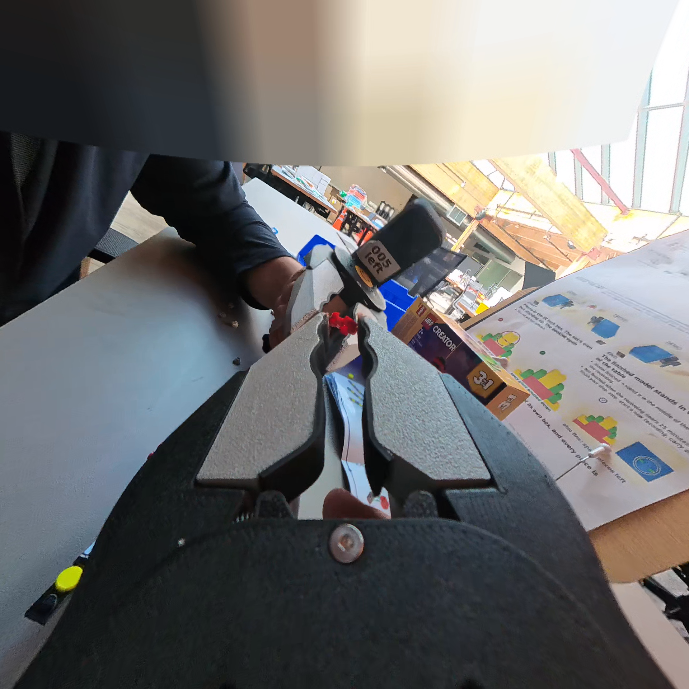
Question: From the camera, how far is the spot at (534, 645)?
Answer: 40 mm.

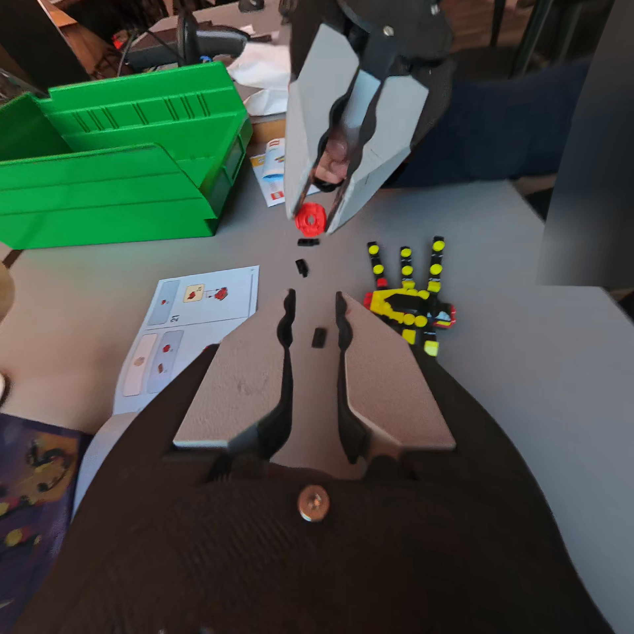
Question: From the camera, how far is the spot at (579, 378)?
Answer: 172 mm.

